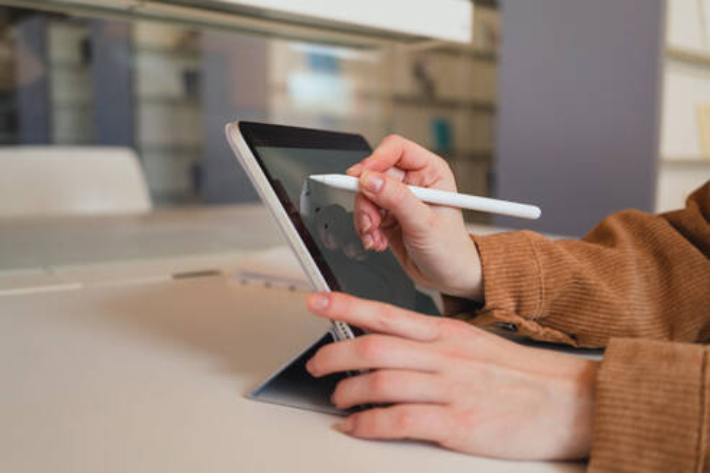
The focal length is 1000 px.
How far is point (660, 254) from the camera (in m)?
0.793
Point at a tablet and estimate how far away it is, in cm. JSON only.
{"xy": [322, 214], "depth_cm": 69.7}
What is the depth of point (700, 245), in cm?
79.4
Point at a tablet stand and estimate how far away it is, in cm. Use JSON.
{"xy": [300, 384], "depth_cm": 67.3}
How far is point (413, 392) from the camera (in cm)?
59.7
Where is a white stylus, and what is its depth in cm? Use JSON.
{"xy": [442, 198], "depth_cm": 69.5}
